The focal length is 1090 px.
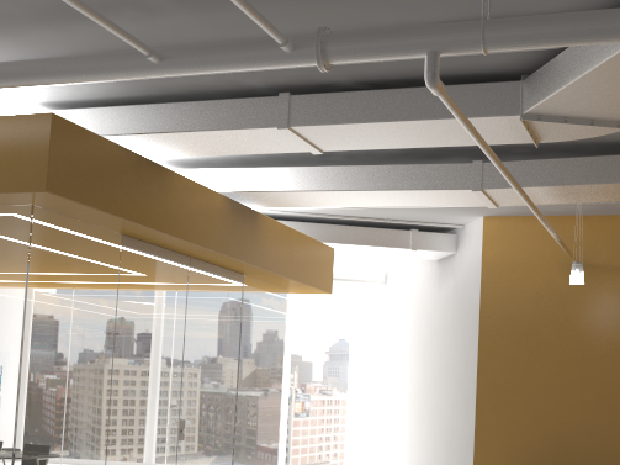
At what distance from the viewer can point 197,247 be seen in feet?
40.3

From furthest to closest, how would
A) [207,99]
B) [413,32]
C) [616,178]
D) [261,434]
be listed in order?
1. [261,434]
2. [616,178]
3. [207,99]
4. [413,32]

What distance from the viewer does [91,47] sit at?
30.4 feet

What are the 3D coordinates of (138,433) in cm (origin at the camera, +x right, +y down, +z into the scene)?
(-189, 222, 1189)

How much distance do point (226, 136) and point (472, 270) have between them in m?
7.11

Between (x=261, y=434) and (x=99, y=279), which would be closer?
(x=99, y=279)

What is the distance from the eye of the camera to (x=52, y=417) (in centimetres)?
1022

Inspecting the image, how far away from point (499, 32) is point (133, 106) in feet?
14.7

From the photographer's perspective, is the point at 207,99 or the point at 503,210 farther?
the point at 503,210

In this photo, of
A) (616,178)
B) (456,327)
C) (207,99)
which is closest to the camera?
(207,99)

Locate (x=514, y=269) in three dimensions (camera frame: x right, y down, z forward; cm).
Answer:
(293, 55, 1618)

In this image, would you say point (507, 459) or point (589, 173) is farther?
point (507, 459)

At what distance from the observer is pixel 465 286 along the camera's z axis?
17.0 m

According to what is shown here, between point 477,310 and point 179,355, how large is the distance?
529cm

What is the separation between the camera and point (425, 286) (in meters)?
19.0

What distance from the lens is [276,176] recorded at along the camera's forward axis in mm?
12853

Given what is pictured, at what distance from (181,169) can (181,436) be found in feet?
10.6

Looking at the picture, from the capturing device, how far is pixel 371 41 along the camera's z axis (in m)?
7.52

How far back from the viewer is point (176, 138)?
10710 millimetres

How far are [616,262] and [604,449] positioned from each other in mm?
2599

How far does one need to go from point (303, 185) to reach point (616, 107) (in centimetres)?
444

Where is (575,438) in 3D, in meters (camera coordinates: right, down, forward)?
(3.67, 2.87, 15.52)

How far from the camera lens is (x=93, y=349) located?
35.9 ft
